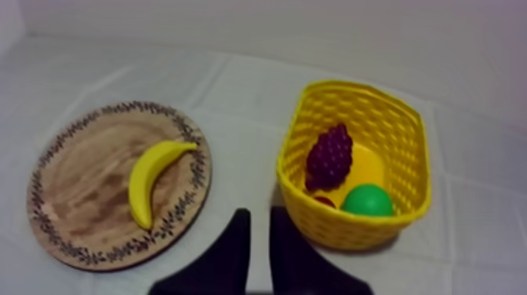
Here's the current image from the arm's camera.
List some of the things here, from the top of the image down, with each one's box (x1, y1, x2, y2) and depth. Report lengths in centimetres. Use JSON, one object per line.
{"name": "yellow basket", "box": [277, 81, 431, 250], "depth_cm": 44.5}
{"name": "round wooden plate", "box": [27, 101, 212, 271], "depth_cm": 35.5}
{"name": "purple grape bunch", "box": [305, 123, 353, 191], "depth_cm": 39.5}
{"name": "yellow banana", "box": [129, 140, 197, 230], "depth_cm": 37.2}
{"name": "green ball", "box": [342, 184, 394, 217], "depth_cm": 35.3}

